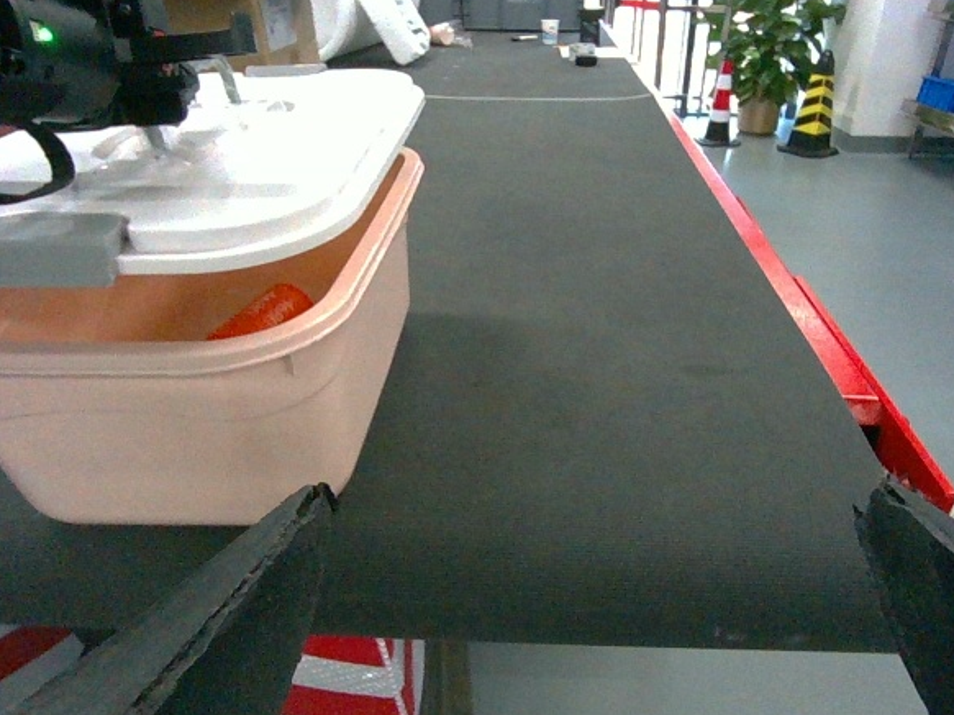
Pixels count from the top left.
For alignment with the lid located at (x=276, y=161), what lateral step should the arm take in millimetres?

Left 147 millimetres

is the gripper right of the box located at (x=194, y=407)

Yes

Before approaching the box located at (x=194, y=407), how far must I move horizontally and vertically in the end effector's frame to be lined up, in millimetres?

Left 174 millimetres, then down 108 millimetres

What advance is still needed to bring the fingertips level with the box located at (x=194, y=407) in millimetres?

~179 millimetres

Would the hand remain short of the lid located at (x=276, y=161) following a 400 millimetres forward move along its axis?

No

